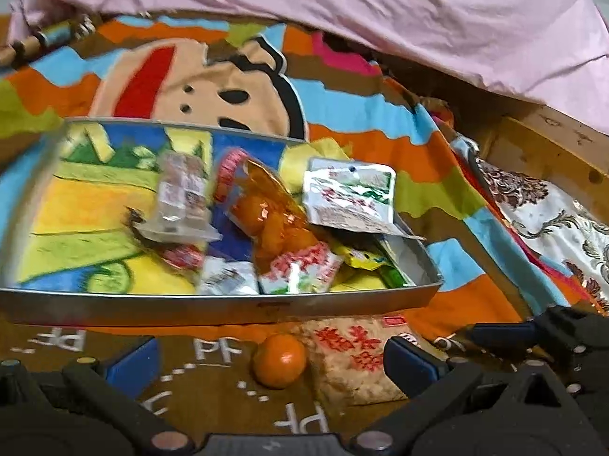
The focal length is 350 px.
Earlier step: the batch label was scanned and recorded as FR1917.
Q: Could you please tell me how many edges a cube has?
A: Twelve edges
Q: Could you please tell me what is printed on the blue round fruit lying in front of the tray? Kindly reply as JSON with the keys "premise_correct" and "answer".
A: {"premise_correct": false, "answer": "The round fruit in front of the tray is orange, not blue, and no print can be seen on it."}
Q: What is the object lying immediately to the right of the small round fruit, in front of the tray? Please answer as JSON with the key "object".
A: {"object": "a clear packet with red markings and light brown contents"}
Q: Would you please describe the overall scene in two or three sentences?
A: A shallow tray holding several packaged items rests on a colourful, wavy-striped blanket with a cartoon face on it. A round fruit and a clear packet with red markings lie in front of the tray, near the dark gripper at the bottom of the view. Pink fabric hangs across the top, and there is a wooden surface and a patterned white cloth on the right.
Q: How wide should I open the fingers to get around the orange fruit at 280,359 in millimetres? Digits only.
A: 37
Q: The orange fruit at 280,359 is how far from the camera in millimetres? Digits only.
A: 200
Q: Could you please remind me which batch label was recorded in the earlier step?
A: FR1917
